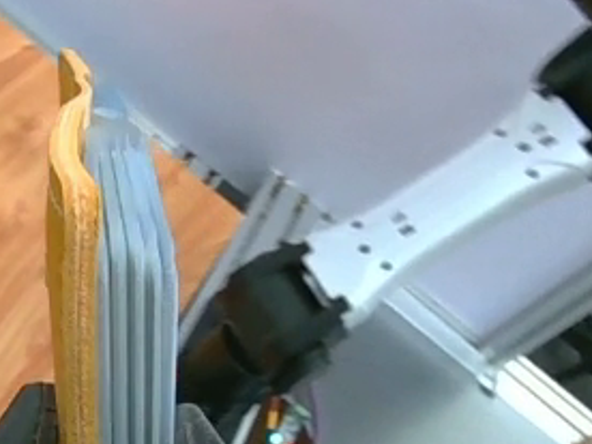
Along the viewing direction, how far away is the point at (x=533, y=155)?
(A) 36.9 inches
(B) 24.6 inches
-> (B) 24.6 inches
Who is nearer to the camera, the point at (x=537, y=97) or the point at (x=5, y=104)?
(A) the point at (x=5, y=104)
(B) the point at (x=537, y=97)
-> (B) the point at (x=537, y=97)
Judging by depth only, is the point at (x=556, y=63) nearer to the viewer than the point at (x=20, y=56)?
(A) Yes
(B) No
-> (A) Yes
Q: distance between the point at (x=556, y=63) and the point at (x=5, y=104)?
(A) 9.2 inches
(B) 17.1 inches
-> (B) 17.1 inches
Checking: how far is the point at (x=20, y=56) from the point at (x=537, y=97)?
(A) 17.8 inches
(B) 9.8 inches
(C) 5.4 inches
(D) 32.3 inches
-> (A) 17.8 inches
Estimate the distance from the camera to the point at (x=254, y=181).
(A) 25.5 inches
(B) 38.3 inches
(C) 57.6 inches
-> (B) 38.3 inches
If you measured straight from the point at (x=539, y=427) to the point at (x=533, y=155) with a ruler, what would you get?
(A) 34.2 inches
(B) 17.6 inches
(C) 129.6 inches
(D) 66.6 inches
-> (B) 17.6 inches
